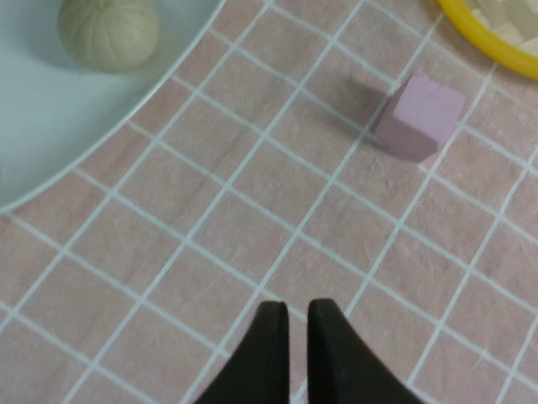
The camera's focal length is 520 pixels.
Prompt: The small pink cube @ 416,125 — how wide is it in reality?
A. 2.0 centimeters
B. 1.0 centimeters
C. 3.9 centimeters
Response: C. 3.9 centimeters

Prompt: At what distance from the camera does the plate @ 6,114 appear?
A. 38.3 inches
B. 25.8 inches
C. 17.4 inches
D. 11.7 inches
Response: D. 11.7 inches

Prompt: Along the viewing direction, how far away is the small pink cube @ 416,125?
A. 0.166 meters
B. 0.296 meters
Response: B. 0.296 meters

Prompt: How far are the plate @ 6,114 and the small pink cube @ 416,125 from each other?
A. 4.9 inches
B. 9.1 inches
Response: B. 9.1 inches

